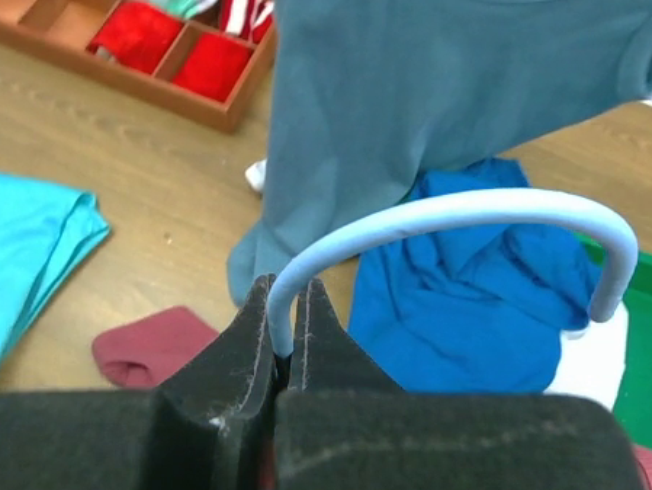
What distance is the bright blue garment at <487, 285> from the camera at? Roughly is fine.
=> 54 centimetres
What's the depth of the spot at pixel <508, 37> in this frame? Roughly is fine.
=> 39 centimetres
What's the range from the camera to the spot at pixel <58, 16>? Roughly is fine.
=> 66 centimetres
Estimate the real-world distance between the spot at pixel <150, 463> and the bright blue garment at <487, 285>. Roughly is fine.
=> 53 centimetres
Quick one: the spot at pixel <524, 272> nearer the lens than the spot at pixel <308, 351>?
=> Nope
